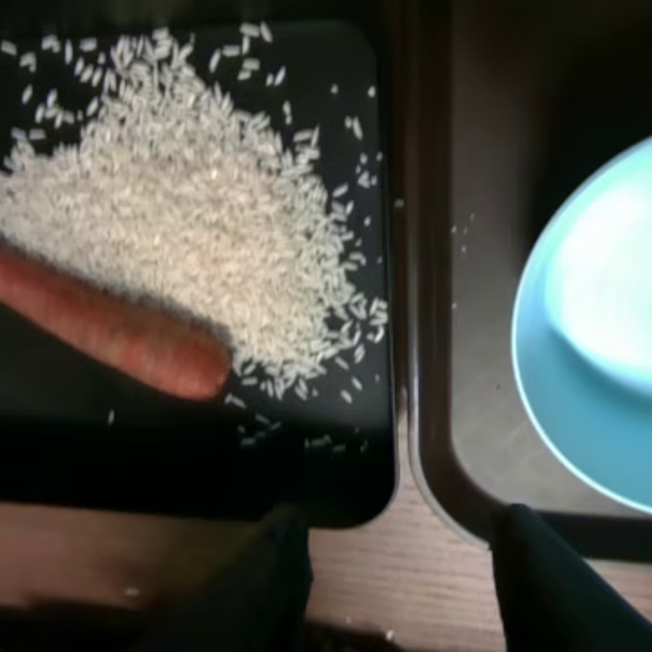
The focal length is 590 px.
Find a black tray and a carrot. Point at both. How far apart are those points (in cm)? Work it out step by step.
Black tray: pixel (17, 442), depth ≈ 27.5 cm
Carrot: pixel (162, 350), depth ≈ 22.0 cm
Difference across the image ≈ 10.1 cm
Depth difference = 27.5 - 22.0 = 5.5 cm
Straight-line distance = √(difference across the image² + depth difference²) = √(10.1² + 5.5²) = 11.5 cm
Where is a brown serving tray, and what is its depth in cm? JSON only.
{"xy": [547, 80], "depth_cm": 19.3}
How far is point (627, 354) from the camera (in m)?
0.214
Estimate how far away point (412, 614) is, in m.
0.272
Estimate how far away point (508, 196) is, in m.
0.206
